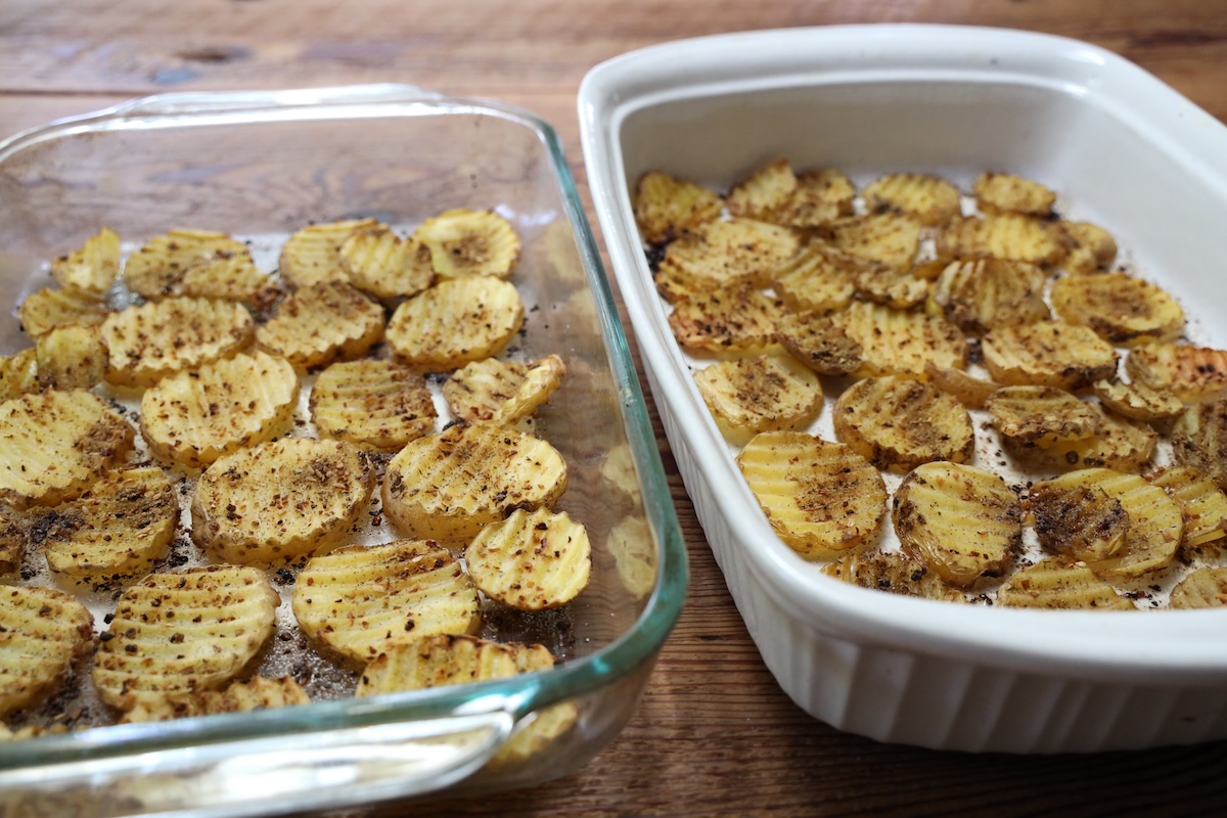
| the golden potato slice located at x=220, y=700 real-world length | 4.8 cm. |
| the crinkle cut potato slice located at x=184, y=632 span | 5.3 cm. |
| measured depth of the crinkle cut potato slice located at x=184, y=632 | 42.1 cm. |
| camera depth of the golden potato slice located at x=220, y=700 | 40.0 cm. |
